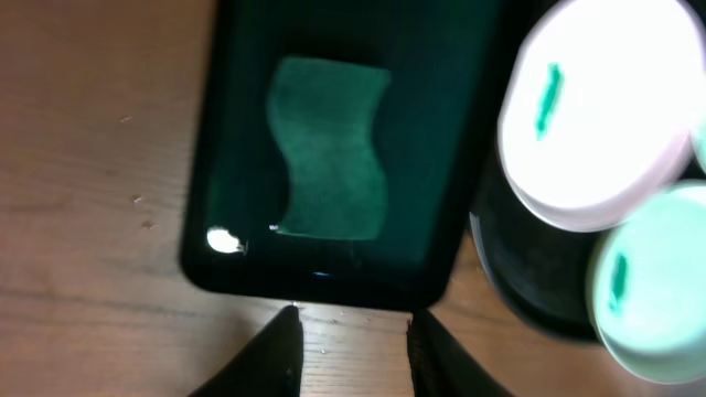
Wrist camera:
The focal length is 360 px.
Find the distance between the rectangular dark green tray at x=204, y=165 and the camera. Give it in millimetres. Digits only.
240
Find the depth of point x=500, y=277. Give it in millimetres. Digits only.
314
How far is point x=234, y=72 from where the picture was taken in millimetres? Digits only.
230
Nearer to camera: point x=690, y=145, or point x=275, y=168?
point x=275, y=168
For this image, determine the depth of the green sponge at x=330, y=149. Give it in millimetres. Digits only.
231
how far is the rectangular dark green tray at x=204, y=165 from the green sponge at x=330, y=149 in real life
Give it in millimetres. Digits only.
86
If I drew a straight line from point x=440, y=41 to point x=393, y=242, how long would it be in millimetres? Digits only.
152
